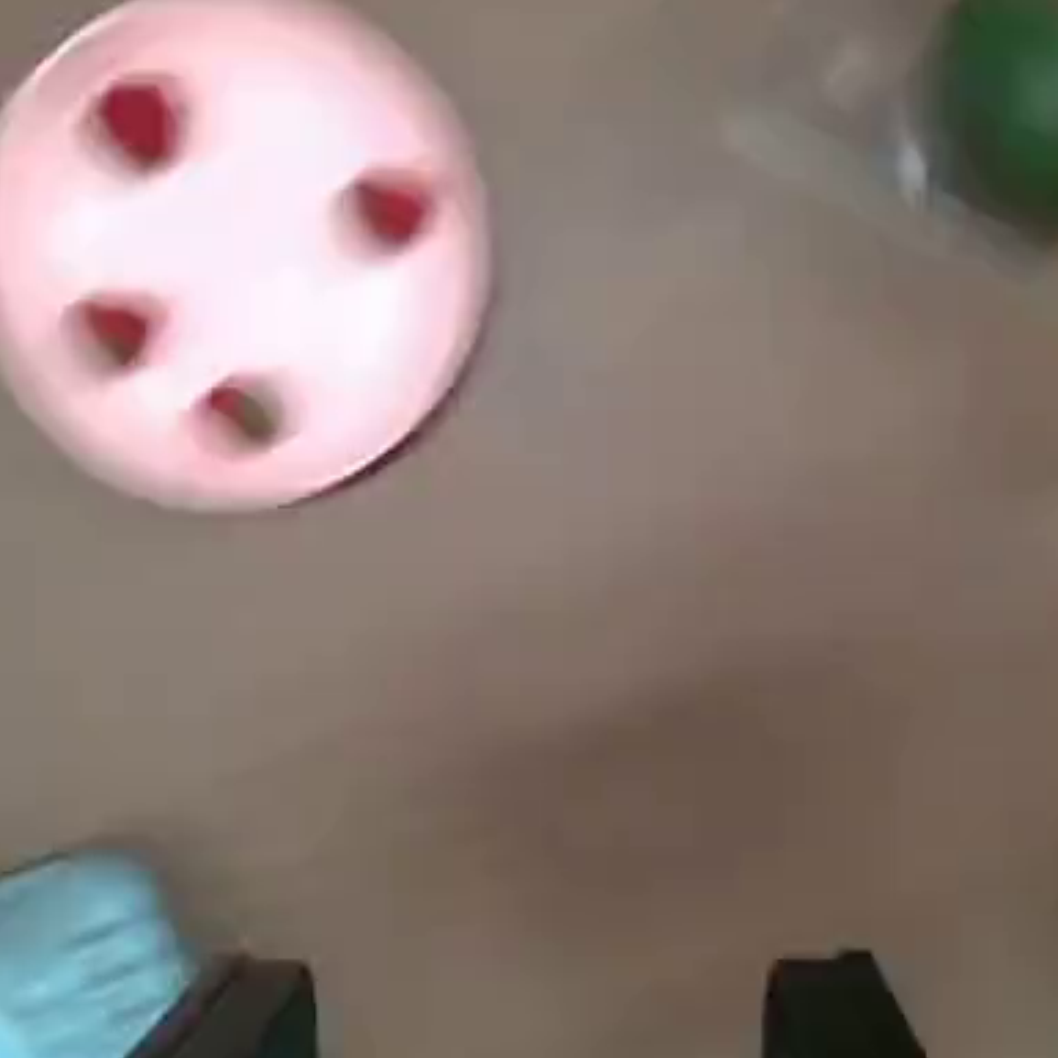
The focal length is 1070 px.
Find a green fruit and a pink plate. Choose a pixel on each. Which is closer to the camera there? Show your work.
Green fruit: at (1042, 94), depth ≈ 38.2 cm
Pink plate: at (232, 259), depth ≈ 44.5 cm
Depths: 38.2 < 44.5
Closer to the camera: green fruit
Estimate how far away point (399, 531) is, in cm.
47.9
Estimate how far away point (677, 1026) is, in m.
0.54
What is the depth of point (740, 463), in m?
0.48
